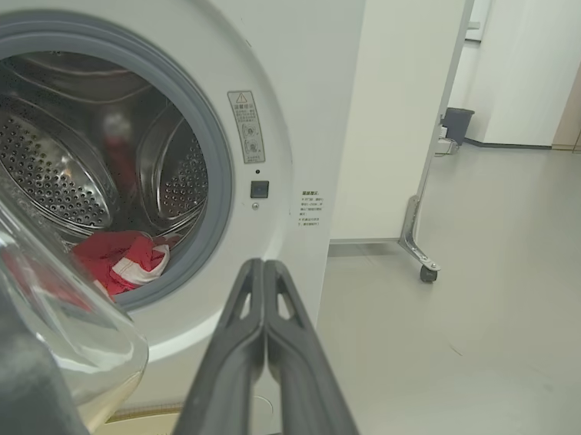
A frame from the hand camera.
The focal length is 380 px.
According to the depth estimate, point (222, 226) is 17 in from the camera.
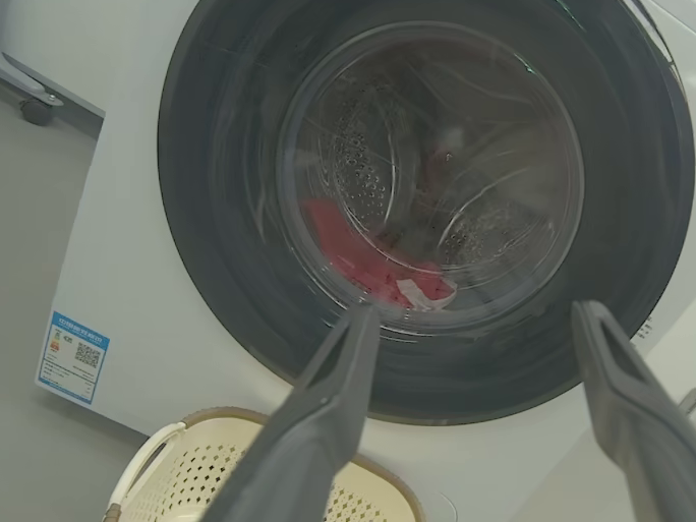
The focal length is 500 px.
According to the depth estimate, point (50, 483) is 23 in from the camera.
